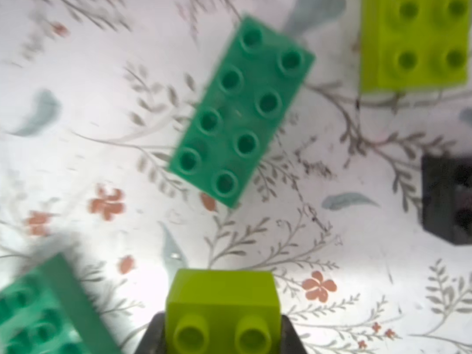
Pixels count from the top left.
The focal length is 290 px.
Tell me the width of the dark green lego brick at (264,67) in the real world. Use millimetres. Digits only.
30

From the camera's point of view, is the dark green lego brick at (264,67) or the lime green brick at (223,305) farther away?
dark green lego brick

